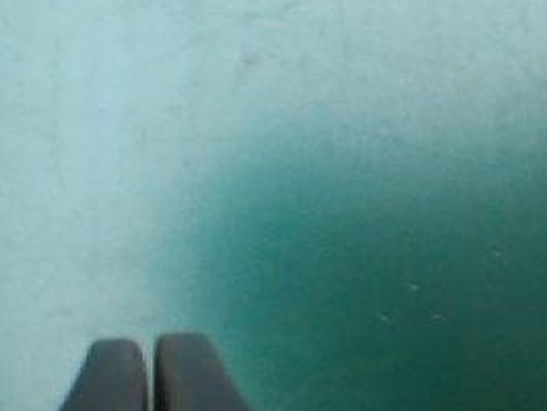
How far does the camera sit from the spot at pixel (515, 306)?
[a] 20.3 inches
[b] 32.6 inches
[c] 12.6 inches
[c] 12.6 inches
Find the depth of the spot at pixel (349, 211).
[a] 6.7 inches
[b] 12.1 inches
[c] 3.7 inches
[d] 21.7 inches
[b] 12.1 inches
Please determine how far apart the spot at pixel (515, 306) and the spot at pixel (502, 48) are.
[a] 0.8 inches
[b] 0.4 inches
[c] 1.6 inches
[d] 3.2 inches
[d] 3.2 inches
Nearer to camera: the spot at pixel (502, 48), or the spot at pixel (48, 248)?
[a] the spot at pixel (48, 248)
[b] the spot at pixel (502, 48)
[a] the spot at pixel (48, 248)
